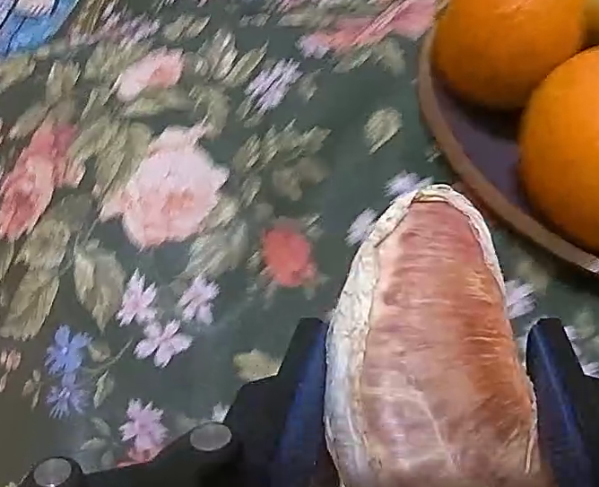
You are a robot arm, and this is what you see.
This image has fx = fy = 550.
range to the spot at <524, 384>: 0.10 m.
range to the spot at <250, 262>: 0.17 m.
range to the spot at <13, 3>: 0.65 m.
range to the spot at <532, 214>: 0.15 m.
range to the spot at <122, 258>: 0.17 m.
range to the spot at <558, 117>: 0.13 m.
